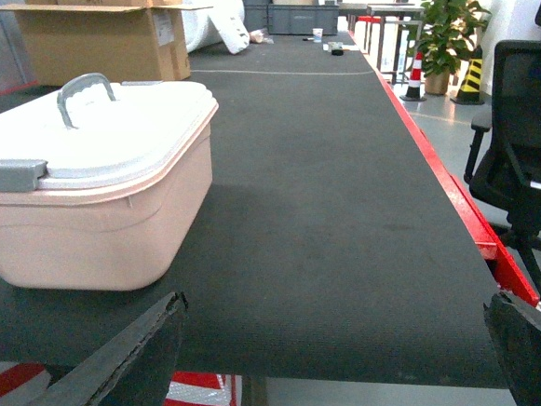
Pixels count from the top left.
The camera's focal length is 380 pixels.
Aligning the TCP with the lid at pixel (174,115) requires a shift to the left.
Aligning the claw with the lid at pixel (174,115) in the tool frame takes 6.4 in to the left and 1.8 in down.
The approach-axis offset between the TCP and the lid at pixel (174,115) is 14.7 in.
